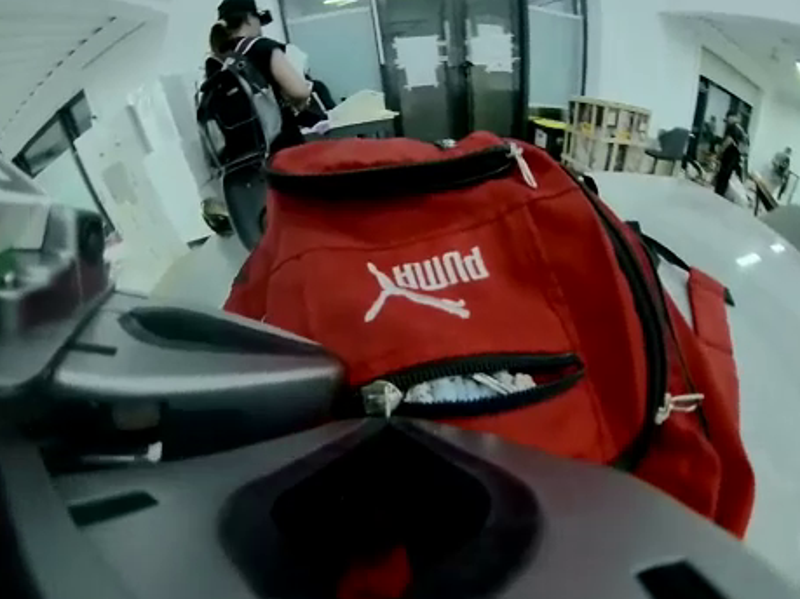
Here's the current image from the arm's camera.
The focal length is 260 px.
measured depth of the black front-pocket zipper at (549, 375) - 12.2 cm
the black front-pocket zipper at (549, 375) width - 2.6 cm
